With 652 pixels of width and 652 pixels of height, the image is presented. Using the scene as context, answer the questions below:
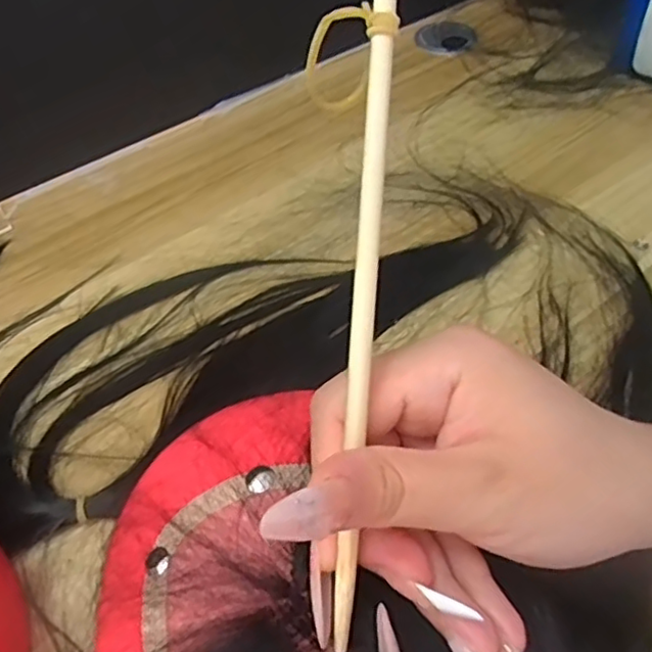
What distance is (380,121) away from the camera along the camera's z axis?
0.167 m

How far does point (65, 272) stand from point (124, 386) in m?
0.119

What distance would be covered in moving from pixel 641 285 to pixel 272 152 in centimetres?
28.3

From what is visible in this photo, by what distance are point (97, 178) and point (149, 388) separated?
21.3 cm

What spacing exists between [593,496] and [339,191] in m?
0.356

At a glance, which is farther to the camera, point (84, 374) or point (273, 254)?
point (273, 254)

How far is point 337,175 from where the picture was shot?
0.508m

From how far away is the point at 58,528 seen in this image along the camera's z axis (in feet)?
1.079

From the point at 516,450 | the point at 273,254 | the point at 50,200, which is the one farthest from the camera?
the point at 50,200

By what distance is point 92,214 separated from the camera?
0.490 m

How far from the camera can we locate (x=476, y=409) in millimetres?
177

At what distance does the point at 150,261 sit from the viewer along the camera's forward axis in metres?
0.453

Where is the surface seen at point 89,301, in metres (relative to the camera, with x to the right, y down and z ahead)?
(-0.158, -0.016, 0.434)

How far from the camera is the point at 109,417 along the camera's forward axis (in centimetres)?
37.1

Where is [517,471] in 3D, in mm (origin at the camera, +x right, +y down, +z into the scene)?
(49, 38, 169)

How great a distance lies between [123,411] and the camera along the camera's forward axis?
37.4 centimetres

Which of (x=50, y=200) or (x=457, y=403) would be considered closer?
(x=457, y=403)

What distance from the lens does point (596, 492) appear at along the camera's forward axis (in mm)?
172

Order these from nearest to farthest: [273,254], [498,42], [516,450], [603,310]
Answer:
1. [516,450]
2. [603,310]
3. [273,254]
4. [498,42]

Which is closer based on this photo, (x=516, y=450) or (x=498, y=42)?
(x=516, y=450)

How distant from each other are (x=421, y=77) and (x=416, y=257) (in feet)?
0.814

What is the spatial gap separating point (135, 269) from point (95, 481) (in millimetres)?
162

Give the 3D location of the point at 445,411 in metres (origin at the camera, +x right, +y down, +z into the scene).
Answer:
(0.033, 0.023, 0.180)
